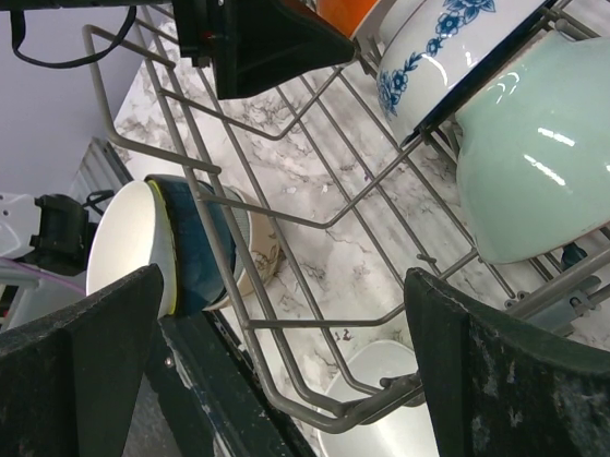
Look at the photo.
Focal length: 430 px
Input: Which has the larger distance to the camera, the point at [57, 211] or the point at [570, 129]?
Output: the point at [57, 211]
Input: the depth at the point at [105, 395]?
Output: approximately 10.7 centimeters
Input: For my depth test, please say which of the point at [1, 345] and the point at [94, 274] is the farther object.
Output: the point at [94, 274]
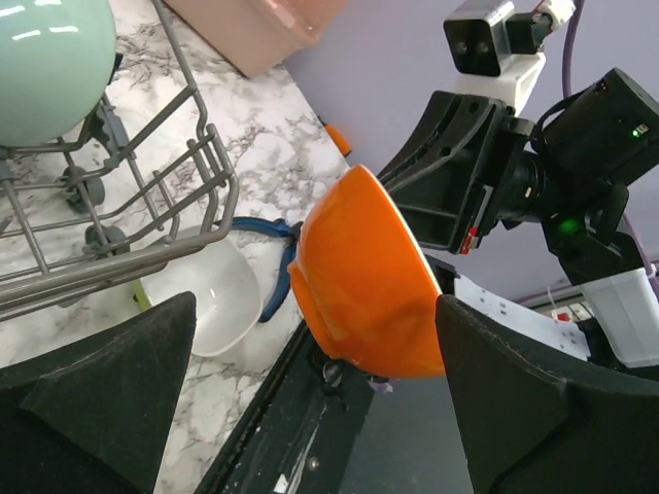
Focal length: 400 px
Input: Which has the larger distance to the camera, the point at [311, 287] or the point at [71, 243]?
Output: the point at [71, 243]
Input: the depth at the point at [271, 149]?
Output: approximately 54.2 centimeters
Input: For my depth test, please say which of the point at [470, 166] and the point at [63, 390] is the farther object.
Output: the point at [470, 166]
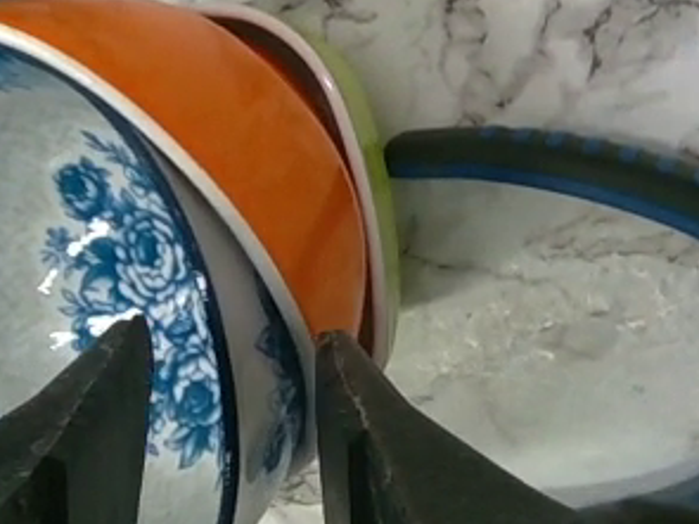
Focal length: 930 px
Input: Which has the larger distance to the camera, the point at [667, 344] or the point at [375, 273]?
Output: the point at [667, 344]
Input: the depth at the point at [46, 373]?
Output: approximately 23.0 centimeters
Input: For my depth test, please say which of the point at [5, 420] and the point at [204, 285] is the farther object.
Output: the point at [204, 285]
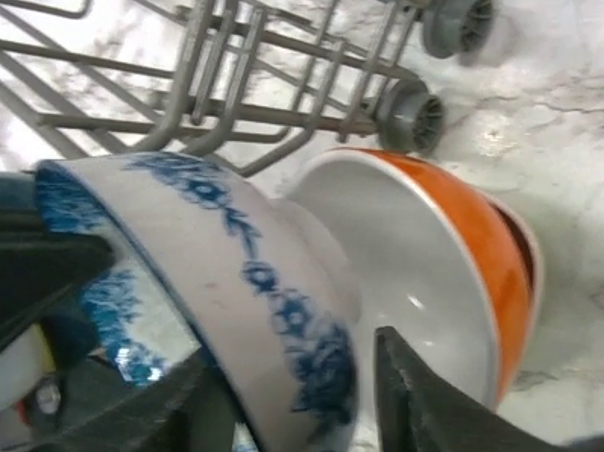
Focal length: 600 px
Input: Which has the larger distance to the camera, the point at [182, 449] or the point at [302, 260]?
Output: the point at [302, 260]
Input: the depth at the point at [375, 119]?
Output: approximately 26.6 centimeters
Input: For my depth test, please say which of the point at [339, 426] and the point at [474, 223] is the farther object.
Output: the point at [474, 223]
